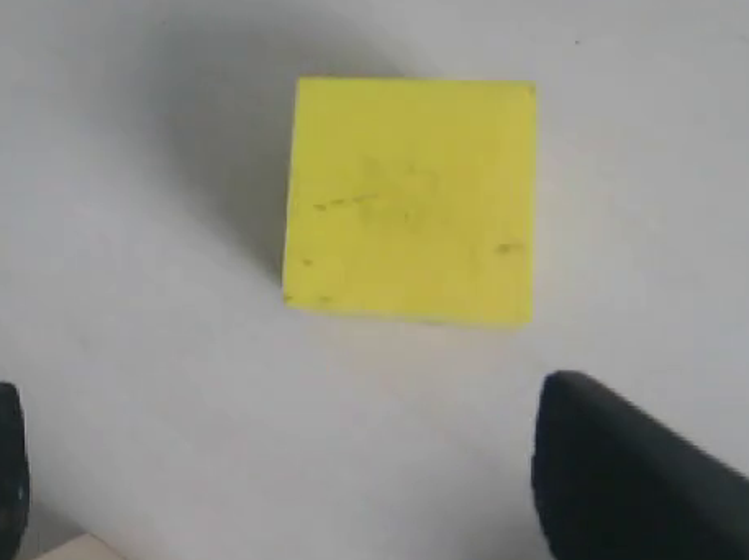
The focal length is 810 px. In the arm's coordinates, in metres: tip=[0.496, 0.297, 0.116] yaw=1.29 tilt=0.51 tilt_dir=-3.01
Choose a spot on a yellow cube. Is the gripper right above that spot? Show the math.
Yellow cube: at (410, 194)
Going straight down, the gripper lands at: (363, 367)
Gap right in the picture: about 0.017 m
Gap up in the picture: about 0.047 m
Picture right, in the arm's axes = (cos(yaw), sin(yaw)) = (cos(1.29), sin(1.29)) = (0.277, 0.961)
Picture up, in the arm's axes = (-sin(yaw), cos(yaw)) = (-0.961, 0.277)
Move = gap right * picture right + gap up * picture up = 0.017 * (0.277, 0.961) + 0.047 * (-0.961, 0.277) = (-0.040, 0.029) m
Target = tip + move = (0.496, 0.297) + (-0.040, 0.029) = (0.456, 0.326) m
Length of the move = sqrt((-0.040)^2 + 0.029^2) = 0.049 m
Lined up (within 0.02 m)? 0.049 >= 0.02, so no
